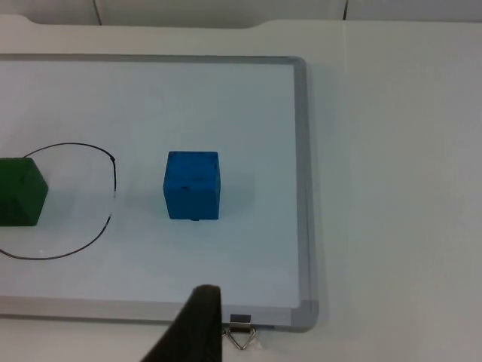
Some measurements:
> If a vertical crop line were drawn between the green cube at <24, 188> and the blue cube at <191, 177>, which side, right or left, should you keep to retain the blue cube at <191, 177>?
Right.
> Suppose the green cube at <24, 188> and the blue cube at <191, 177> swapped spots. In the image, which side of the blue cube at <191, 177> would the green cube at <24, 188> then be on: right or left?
Right.
